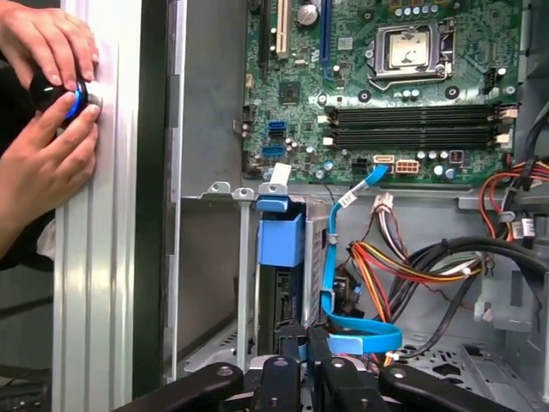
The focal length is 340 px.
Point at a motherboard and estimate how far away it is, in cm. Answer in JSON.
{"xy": [405, 85], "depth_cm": 30.9}
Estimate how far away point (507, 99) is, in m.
0.284
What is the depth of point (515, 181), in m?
0.272
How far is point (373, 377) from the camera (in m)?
0.109
